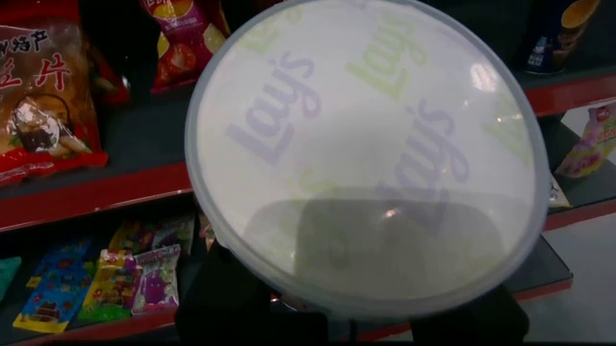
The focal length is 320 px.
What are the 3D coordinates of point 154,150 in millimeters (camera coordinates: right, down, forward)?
(-203, -37, 400)

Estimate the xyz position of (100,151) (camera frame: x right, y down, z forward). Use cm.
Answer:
(-27.2, -3.6, 39.7)

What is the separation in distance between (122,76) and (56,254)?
1.916 ft

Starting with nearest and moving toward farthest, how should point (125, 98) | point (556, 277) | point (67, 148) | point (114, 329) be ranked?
point (67, 148) < point (125, 98) < point (114, 329) < point (556, 277)

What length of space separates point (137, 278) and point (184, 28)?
1.853 ft

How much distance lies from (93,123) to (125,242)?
47.8 cm

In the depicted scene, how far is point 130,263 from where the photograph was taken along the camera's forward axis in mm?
741

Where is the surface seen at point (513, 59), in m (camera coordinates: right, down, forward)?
(0.300, -0.179, 0.460)

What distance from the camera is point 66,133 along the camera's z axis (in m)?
0.381

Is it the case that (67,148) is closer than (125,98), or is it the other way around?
(67,148)

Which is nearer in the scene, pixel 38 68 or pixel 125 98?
pixel 38 68

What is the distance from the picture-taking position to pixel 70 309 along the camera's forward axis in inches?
28.18

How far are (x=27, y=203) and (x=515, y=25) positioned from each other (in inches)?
29.80

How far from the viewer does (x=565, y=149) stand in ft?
2.660

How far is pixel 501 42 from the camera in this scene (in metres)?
0.491

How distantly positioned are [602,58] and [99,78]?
732 mm

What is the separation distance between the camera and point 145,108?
477mm

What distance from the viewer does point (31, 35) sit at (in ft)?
1.312

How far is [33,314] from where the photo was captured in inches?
28.57

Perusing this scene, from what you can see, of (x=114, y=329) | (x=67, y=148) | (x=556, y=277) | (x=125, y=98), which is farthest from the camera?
(x=556, y=277)

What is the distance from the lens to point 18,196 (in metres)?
0.377

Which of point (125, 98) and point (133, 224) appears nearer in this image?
point (125, 98)

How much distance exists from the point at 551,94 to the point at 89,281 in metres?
0.991
